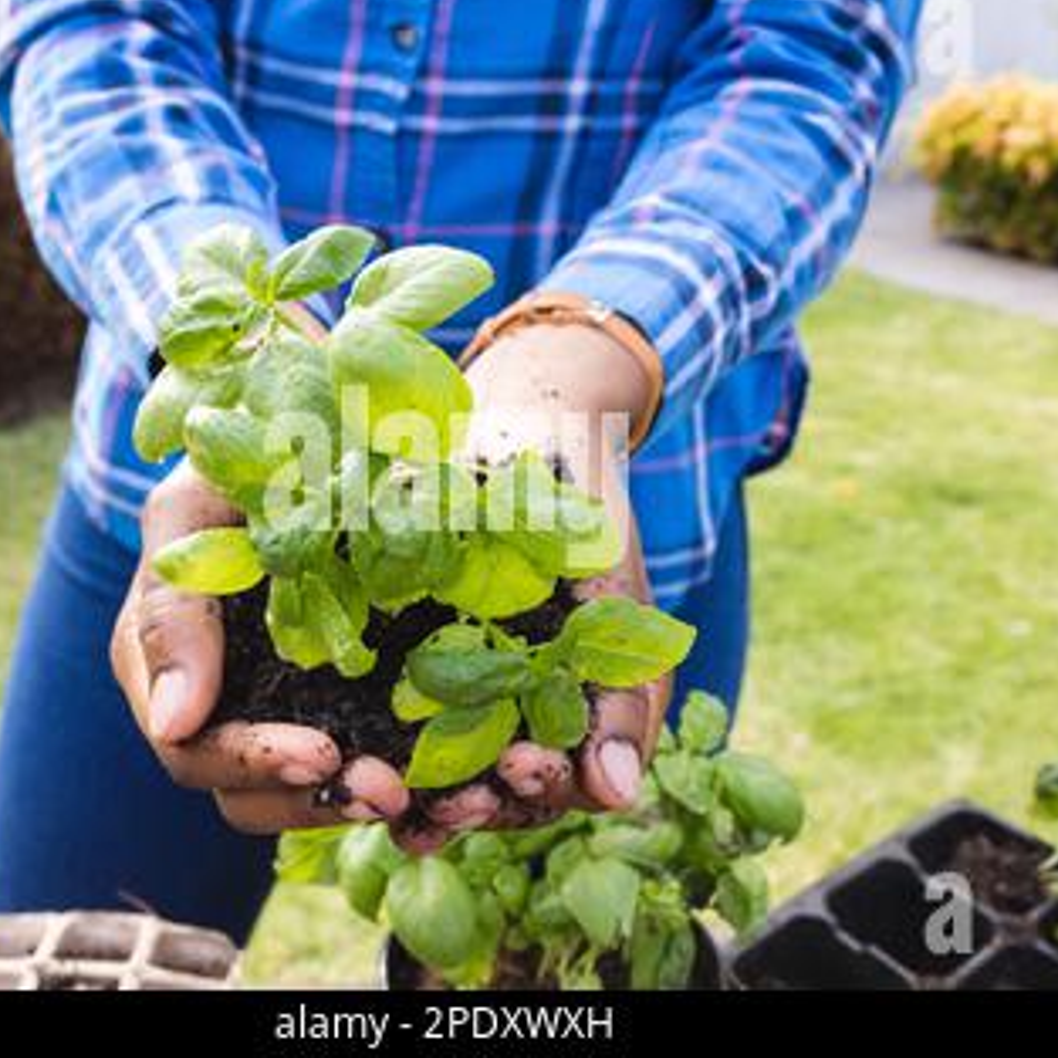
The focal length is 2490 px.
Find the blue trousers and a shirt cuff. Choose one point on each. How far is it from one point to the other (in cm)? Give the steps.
Blue trousers: at (113, 775), depth ~ 137.9 cm
Shirt cuff: at (660, 305), depth ~ 115.0 cm
Difference across the image ~ 37.2 cm
Depth difference = 137.9 - 115.0 = 22.9 cm
Total distance = sqrt(difference across the image**2 + depth difference**2) = sqrt(37.2**2 + 22.9**2) = 43.7 cm
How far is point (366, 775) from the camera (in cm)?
99.1
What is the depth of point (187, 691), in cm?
98.9
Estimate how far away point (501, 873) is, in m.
1.198
